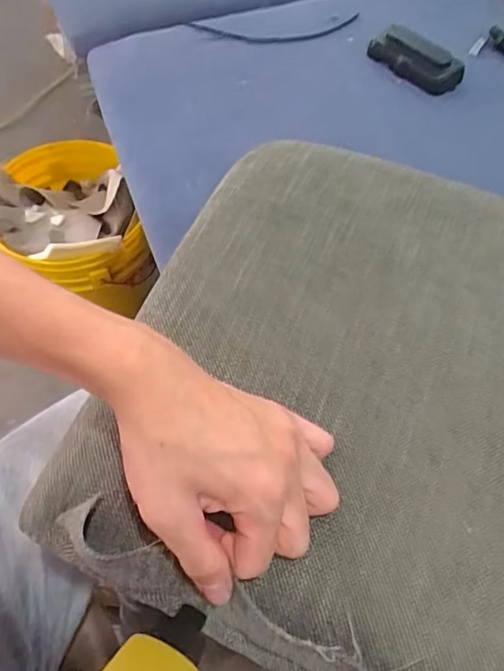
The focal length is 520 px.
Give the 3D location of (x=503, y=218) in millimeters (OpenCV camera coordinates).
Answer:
(200, -93, 417)

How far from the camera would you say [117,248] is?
956mm

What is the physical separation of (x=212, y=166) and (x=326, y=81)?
187mm

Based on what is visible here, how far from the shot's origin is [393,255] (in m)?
0.391

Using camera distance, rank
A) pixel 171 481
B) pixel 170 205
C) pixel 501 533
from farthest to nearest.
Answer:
1. pixel 170 205
2. pixel 501 533
3. pixel 171 481

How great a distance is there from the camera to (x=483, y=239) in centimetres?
40.2

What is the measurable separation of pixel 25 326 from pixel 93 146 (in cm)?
93.4

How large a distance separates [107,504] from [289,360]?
0.470ft

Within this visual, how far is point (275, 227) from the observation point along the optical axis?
39.6cm

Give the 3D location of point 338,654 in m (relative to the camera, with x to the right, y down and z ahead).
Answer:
(0.043, 0.160, 0.262)

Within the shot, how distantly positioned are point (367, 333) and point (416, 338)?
0.033m

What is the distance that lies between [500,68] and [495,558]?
57.2 centimetres

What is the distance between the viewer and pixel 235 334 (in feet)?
1.164

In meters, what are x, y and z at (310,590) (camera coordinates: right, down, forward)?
(0.032, 0.141, 0.289)

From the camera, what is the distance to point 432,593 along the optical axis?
0.289m

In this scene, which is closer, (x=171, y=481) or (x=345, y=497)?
(x=171, y=481)

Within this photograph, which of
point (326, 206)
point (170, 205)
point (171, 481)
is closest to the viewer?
point (171, 481)

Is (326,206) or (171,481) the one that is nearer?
(171,481)

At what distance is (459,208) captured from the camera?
41.9 cm

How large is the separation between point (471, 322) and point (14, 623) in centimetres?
41.4

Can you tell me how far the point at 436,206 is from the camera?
41.8 cm

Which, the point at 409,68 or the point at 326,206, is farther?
the point at 409,68

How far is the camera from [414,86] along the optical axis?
0.595 metres
